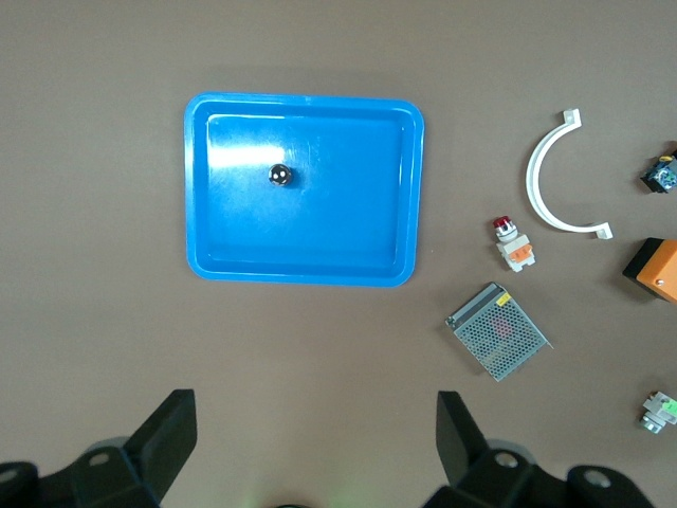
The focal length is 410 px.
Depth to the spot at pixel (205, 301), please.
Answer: Approximately 63.8 centimeters
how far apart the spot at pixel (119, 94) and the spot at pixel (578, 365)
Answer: Approximately 82.0 centimeters
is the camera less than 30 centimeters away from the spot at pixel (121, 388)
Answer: No
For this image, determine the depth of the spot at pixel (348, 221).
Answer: Approximately 61.8 centimeters
